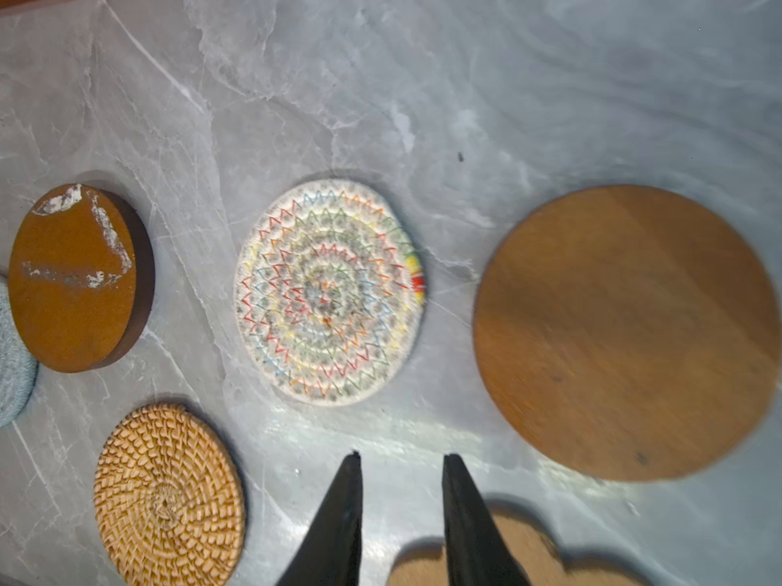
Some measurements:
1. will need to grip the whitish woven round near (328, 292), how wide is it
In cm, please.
Approximately 10.5 centimeters.
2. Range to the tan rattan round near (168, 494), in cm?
Approximately 19.0 centimeters.
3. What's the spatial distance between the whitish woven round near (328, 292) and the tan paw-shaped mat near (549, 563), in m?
Approximately 0.152 meters.
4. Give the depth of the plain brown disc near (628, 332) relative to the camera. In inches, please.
Approximately 5.2 inches.
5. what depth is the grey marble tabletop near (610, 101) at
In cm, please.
Approximately 14.2 centimeters.
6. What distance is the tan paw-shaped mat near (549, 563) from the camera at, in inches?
Approximately 5.5 inches.
